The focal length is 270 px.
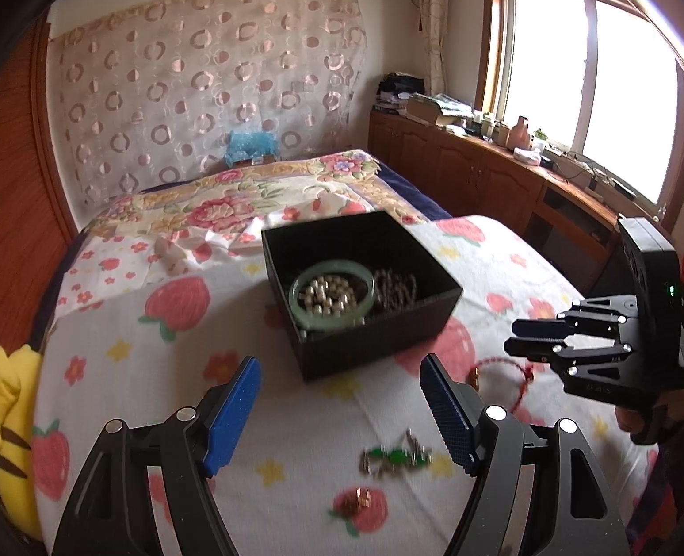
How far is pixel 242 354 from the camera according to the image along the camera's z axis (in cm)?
20.2

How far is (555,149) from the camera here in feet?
3.642

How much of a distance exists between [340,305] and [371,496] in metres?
0.141

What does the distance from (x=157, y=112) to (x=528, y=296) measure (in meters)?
2.076

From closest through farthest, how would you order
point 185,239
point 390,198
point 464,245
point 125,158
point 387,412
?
point 387,412
point 464,245
point 185,239
point 390,198
point 125,158

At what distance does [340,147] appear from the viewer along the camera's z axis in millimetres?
2024

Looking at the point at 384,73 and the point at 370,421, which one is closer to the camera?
the point at 370,421

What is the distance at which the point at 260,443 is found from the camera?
150 millimetres

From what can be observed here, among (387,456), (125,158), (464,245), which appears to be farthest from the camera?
(125,158)

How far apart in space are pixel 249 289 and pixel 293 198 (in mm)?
839

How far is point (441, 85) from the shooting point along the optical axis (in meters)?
1.589

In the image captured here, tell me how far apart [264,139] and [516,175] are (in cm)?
162.6

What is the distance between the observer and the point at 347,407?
0.577 ft

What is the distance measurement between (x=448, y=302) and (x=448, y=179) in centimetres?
155.3

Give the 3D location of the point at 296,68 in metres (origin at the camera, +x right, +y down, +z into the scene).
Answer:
(-0.320, -1.485, 1.481)

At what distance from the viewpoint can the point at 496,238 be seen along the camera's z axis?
364 mm

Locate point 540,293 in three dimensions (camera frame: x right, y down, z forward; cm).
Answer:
(25.1, 1.7, 27.8)

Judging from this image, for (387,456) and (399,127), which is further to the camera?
(399,127)

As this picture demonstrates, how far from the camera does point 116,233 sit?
75.7 centimetres

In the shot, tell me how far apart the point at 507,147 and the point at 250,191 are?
145.9 centimetres

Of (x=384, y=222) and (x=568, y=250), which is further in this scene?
(x=568, y=250)

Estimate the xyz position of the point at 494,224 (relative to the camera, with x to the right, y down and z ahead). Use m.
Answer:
(0.257, -0.093, 0.401)

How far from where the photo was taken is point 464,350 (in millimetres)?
216
